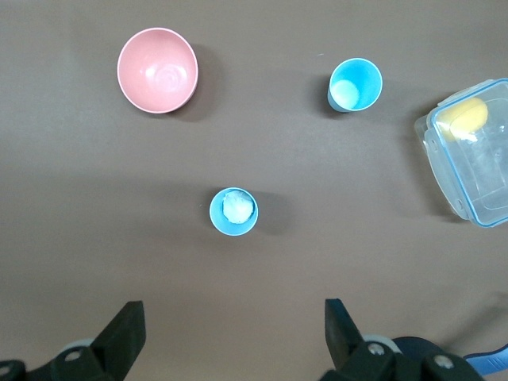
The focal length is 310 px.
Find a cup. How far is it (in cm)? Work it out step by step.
Location: (355, 86)
Endpoints: (329, 85), (382, 85)
Span in the image = 382 - 329 = 53 px
Physical span ≈ 8.8 cm
Depth = focal length × physical span / span in the image = 310 × 8.8 / 53 = 51.5 cm
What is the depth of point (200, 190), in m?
0.57
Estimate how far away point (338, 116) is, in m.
0.54
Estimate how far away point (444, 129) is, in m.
0.47
